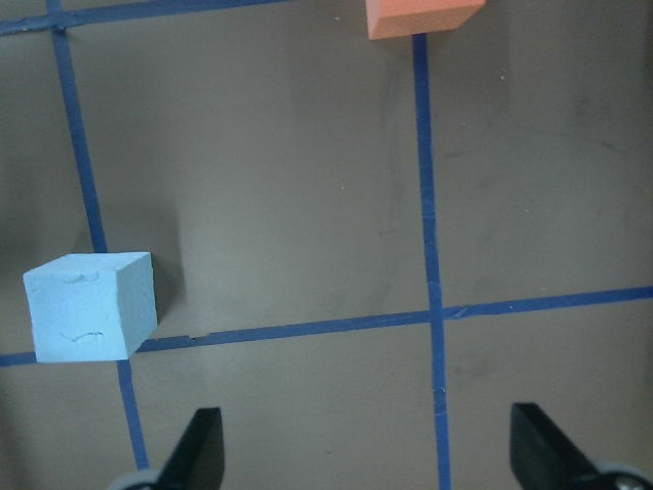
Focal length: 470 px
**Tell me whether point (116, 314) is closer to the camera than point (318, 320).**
Yep

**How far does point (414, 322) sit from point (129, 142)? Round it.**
About 25cm

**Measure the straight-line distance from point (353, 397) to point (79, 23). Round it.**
About 33cm

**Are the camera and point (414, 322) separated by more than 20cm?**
Yep

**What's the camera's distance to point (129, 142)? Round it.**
About 33cm

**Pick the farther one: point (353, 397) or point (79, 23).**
Point (353, 397)

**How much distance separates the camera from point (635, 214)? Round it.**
About 35cm

